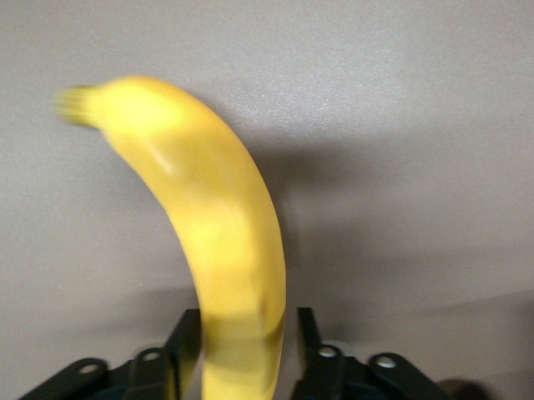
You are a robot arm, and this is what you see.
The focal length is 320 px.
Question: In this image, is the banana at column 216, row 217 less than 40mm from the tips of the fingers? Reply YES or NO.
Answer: NO

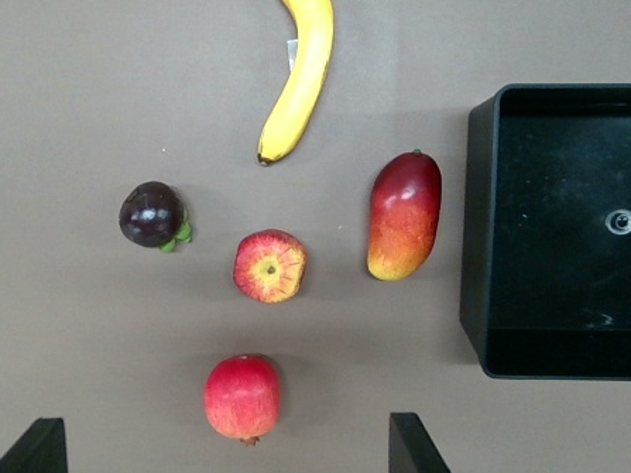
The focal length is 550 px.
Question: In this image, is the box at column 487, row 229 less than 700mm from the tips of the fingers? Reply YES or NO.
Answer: YES

